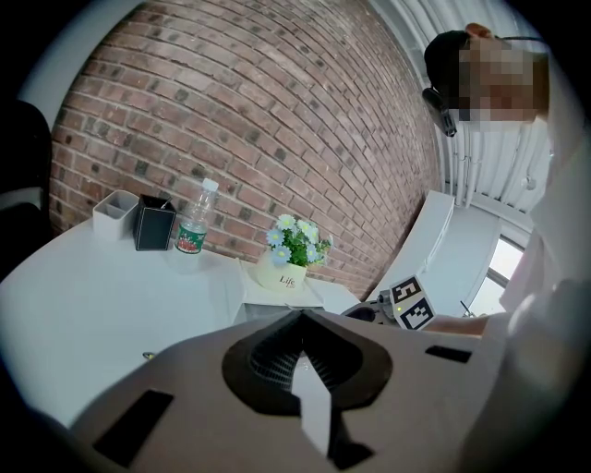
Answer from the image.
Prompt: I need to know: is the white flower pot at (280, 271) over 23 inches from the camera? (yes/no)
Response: No.

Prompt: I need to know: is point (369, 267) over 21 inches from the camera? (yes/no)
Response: Yes.

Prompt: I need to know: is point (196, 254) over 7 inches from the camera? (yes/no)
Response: Yes.

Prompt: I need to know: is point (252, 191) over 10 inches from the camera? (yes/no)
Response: Yes.

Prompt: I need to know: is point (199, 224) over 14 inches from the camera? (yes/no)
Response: No.

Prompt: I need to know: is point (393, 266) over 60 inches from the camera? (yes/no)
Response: No.

